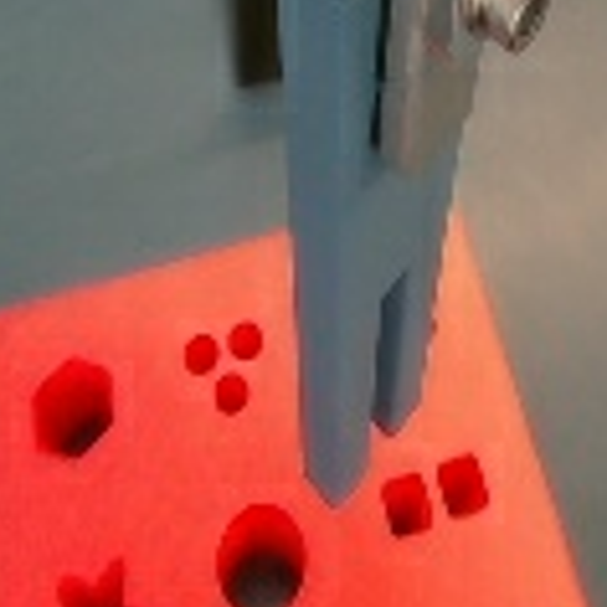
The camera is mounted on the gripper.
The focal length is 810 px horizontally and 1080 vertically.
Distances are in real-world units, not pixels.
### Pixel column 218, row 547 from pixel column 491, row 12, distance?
25.4 cm.

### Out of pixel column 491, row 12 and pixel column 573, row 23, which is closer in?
Pixel column 491, row 12.

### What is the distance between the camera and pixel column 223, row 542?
33.3 cm.

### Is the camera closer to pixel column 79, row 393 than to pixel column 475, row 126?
Yes.

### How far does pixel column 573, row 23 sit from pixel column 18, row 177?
34.9 cm.

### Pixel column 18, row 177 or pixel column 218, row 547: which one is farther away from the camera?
Pixel column 18, row 177.

